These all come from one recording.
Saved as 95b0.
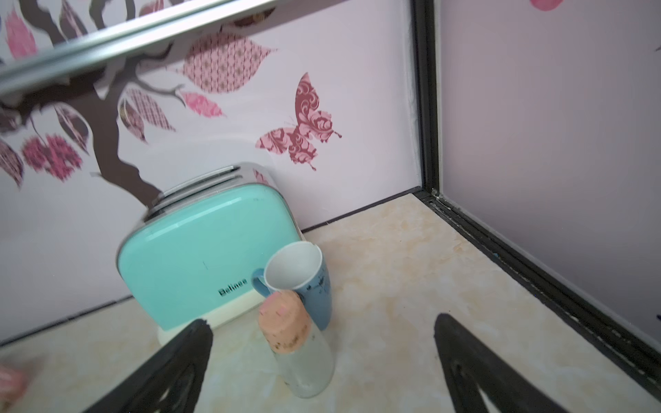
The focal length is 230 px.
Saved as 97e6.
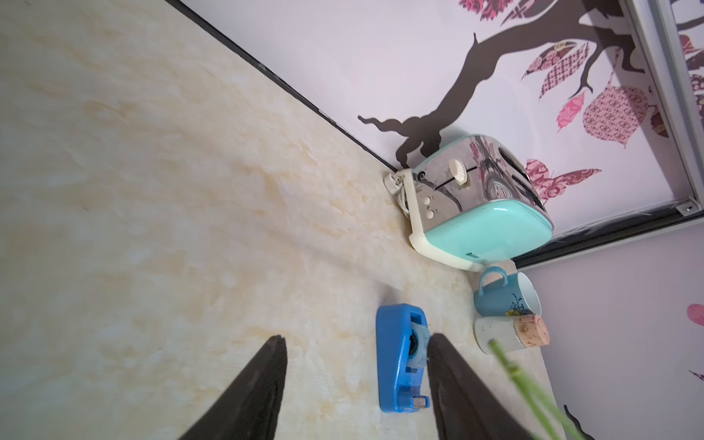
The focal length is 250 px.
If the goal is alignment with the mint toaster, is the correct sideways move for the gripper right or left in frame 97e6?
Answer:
Right
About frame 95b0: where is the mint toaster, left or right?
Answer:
Left
